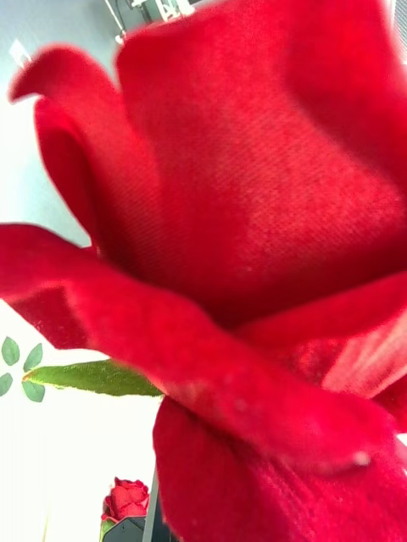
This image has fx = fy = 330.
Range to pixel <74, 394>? 599 mm
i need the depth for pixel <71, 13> 2728 mm
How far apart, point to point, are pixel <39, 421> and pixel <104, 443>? 182 mm
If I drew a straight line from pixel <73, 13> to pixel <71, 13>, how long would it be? 25 mm
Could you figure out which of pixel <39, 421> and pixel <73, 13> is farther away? Pixel <73, 13>
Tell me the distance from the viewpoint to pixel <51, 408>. 540 mm
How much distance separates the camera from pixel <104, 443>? 647 mm
